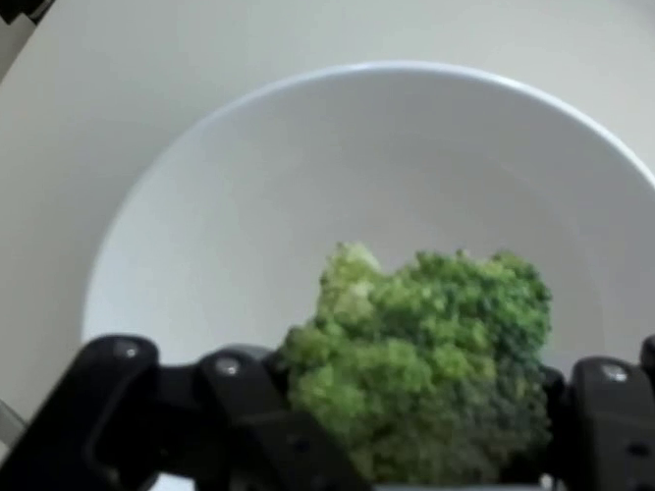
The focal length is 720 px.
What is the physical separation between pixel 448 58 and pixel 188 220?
0.103 m

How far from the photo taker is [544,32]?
25.0 cm

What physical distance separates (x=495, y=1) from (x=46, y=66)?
0.513ft

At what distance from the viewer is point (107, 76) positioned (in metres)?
0.251

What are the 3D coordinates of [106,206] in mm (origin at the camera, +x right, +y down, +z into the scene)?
(-84, -15, 265)

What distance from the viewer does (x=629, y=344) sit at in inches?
9.44

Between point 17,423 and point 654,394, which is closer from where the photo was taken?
point 654,394

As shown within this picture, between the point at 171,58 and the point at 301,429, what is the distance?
183 mm

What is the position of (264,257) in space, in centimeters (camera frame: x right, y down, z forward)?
(-2.3, 0.4, 25.8)

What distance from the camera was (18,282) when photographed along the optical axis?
0.890ft

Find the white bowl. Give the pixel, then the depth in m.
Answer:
[392,140], 0.236 m

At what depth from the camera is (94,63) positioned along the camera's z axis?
25.0 cm

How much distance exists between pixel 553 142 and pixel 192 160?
0.342 ft

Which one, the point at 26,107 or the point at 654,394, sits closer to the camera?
the point at 654,394

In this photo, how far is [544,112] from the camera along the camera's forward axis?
0.206 meters

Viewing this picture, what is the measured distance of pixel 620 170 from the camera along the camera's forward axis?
210mm

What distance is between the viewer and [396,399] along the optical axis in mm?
124

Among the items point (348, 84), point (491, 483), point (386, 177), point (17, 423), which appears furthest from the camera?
point (17, 423)
